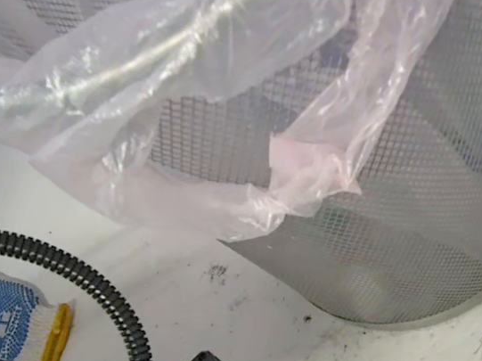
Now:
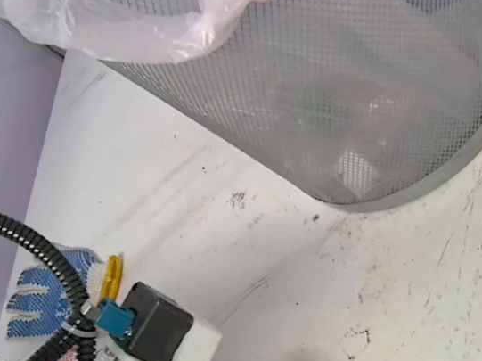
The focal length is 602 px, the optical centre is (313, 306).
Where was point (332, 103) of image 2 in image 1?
[373, 256]
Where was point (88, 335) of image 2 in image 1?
moved
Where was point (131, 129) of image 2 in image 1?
hidden
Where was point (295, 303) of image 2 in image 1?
out of view
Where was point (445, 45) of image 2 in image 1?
out of view
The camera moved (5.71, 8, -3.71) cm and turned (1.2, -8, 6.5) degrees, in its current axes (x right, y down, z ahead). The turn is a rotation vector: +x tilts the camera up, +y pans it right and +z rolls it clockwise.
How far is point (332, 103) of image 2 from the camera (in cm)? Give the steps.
Same point in image 1: (373, 256)
Lens distortion: small, but non-square pixels can throw off triangulation
Depth ≈ 32.4 cm
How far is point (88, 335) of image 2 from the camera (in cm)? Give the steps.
Same point in image 1: it moved, so can't triangulate
Depth ≈ 29.2 cm
